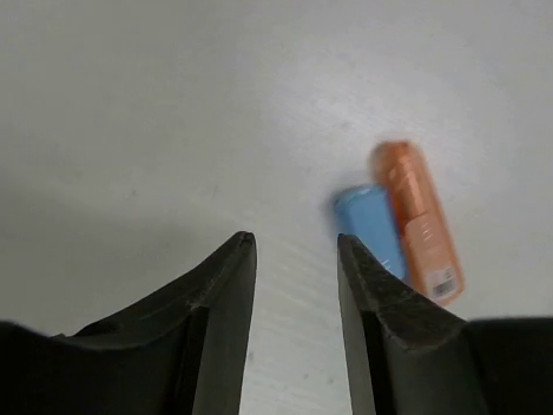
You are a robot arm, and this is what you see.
Keeping the gripper fixed, to line up with it the blue capsule near column 366, row 224 would have to be pushed in this view to the left.
The sideways direction that takes the gripper toward the orange capsule near column 419, row 222 is right.
